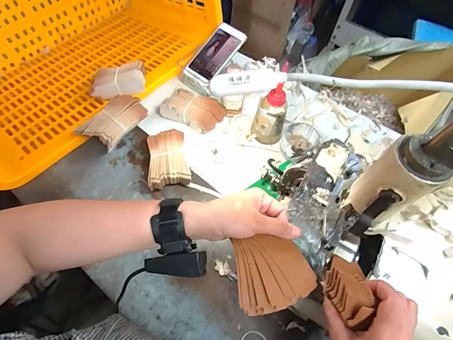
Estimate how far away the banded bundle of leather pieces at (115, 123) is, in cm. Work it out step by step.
Edges: (73, 132), (147, 110)
Actual size across the view ≈ 15.4 cm
Size in pixels = √((147 - 73)² + (132 - 110)²) = 77 px
Focal length ≈ 270 px
Distance = focal length · actual size / size in pixels = 270 · 15.4 / 77 = 54.0 cm
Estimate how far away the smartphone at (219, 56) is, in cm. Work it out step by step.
Edges: (237, 29), (197, 77)
Actual size across the view ≈ 14.8 cm
Size in pixels = √((237 - 197)² + (77 - 29)²) = 62 px
Distance = focal length · actual size / size in pixels = 270 · 14.8 / 62 = 64.5 cm
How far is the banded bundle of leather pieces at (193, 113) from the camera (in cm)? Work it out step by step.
Edges: (167, 98), (220, 121)
Actual size across the view ≈ 12.8 cm
Size in pixels = √((220 - 167)² + (121 - 98)²) = 58 px
Distance = focal length · actual size / size in pixels = 270 · 12.8 / 58 = 59.6 cm
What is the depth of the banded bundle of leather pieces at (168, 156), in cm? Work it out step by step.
Edges: (169, 129), (168, 185)
Actual size across the view ≈ 10.8 cm
Size in pixels = √((169 - 168)² + (185 - 129)²) = 56 px
Distance = focal length · actual size / size in pixels = 270 · 10.8 / 56 = 52.1 cm
